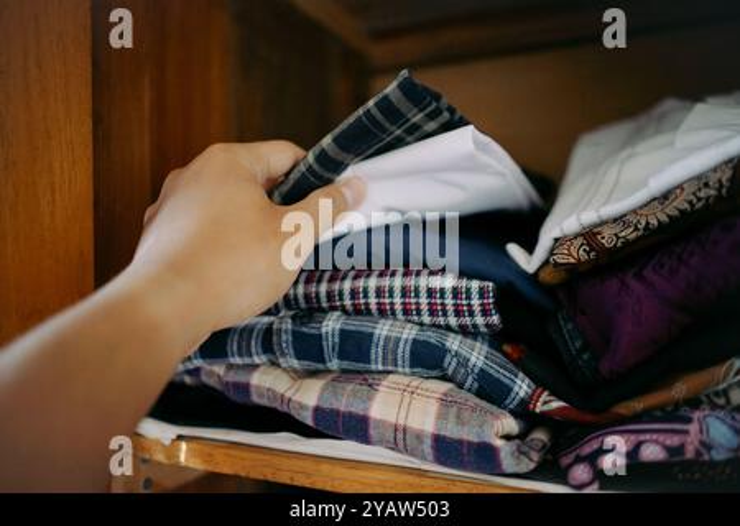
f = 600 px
straight-line distance the folded checked fabric @ (380, 357) to the dark navy folded garment @ (471, 263)	104 millimetres
the folded checked fabric @ (380, 357) real-world length	290 millimetres
